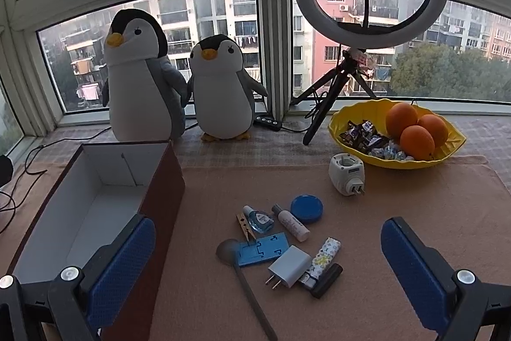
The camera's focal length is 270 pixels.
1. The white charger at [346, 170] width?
~58mm
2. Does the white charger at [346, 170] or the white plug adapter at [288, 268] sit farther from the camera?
the white charger
